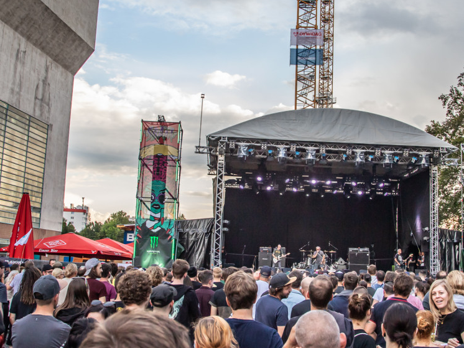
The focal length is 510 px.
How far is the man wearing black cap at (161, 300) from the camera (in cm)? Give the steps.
Endpoints: (166, 283), (158, 313)
Real size ≈ 22.5 cm
Size in pixels = √((166 − 158)² + (313 − 283)²) = 31 px
Depth = focal length × real size ÷ size in pixels = 510 × 22.5 ÷ 31 = 370.2 cm
